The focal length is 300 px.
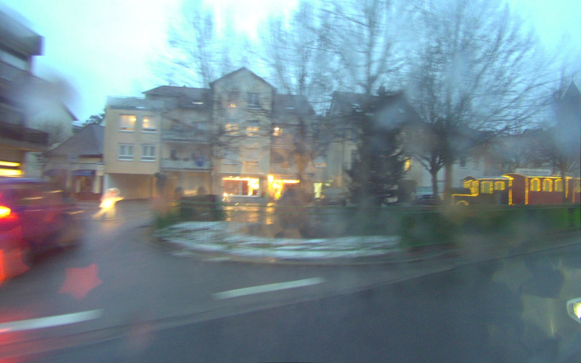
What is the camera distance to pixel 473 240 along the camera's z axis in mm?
7626

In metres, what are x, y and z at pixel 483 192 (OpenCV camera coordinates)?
(11.00, 0.49, 17.17)

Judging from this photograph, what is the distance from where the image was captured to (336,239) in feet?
24.3

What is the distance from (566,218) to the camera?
34.8 ft

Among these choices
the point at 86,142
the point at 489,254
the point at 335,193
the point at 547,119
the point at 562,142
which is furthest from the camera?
the point at 86,142

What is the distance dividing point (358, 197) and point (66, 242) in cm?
840

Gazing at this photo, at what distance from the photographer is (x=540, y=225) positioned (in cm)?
957

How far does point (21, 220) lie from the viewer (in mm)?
4587

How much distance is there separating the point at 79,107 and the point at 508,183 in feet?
113

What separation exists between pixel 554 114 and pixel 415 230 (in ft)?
38.2

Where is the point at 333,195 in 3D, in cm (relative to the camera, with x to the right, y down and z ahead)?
(285, 83, 2101)

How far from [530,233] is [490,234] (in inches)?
77.2

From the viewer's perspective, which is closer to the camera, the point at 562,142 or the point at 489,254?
the point at 489,254

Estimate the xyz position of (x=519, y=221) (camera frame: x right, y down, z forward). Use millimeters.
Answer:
(6658, 1064, 8762)

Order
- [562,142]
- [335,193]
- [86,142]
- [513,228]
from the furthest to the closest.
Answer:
[86,142], [335,193], [562,142], [513,228]

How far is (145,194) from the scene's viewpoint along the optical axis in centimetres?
3488

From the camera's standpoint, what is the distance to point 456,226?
7335 millimetres

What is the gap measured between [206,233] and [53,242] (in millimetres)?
3052

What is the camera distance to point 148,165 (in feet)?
95.5

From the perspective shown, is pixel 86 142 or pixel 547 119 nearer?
pixel 547 119

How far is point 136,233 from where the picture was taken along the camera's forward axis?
8339mm

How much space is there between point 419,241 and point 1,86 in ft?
71.9
